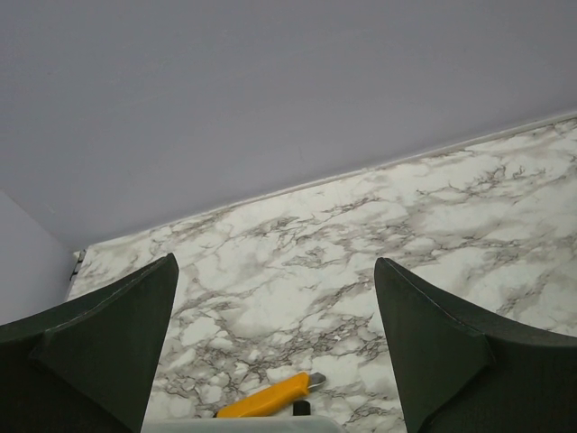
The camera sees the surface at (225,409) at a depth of 40.7 centimeters.
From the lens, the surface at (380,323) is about 45.3 centimeters away.
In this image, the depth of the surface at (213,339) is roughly 49.7 centimeters.
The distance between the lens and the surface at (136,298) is 10.8 centimeters.
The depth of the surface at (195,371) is 47.1 centimeters.
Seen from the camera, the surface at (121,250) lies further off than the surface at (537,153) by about 9.8 centimeters.
